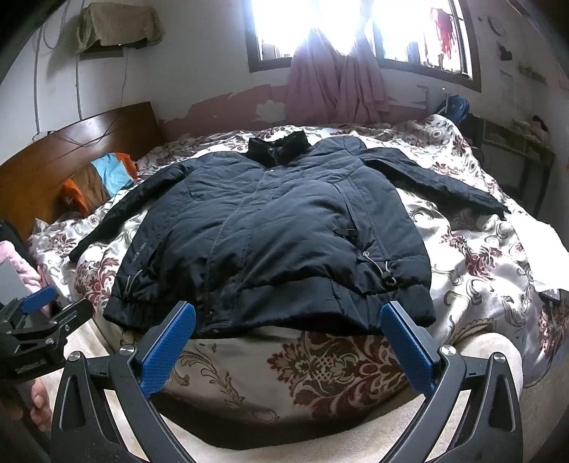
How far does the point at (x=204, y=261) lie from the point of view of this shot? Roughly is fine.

0.25 meters.

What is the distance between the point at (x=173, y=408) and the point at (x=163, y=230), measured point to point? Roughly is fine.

0.30 meters.

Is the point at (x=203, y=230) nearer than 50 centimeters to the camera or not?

Yes.

